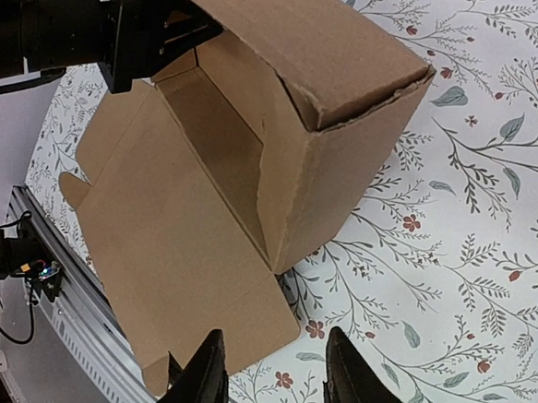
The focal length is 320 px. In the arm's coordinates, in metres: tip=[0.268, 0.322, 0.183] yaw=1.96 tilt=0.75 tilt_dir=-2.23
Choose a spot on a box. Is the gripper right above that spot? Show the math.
Box: at (225, 168)
Going straight down, the gripper lands at: (360, 279)
Gap right in the image ≈ -0.110 m
Gap up in the image ≈ 0.100 m
Image right, in the arm's axes = (cos(yaw), sin(yaw)) = (cos(1.96), sin(1.96)) = (-0.379, 0.925)
Image up, in the arm's axes = (-sin(yaw), cos(yaw)) = (-0.925, -0.379)
Move = gap right × image right + gap up × image up = -0.110 × (-0.379, 0.925) + 0.100 × (-0.925, -0.379) = (-0.051, -0.140) m
New position = tip + move = (0.268, 0.322) + (-0.051, -0.140) = (0.217, 0.182) m
Length of the move = √((-0.051)² + (-0.140)²) = 0.149 m
Lined up (within 0.02 m)? 0.149 ≥ 0.02, so no
